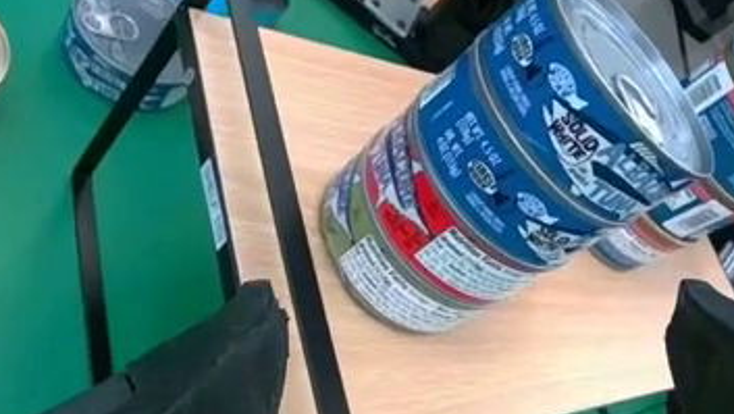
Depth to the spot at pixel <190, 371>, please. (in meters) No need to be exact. 0.07 meters
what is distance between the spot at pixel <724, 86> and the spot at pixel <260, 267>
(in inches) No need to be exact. 10 inches
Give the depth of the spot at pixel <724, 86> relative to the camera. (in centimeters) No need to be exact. 32 centimeters
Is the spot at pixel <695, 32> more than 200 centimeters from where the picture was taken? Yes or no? Yes
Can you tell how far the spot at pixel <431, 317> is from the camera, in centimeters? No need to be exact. 26 centimeters
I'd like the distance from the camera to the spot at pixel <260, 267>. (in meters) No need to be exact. 0.25 meters
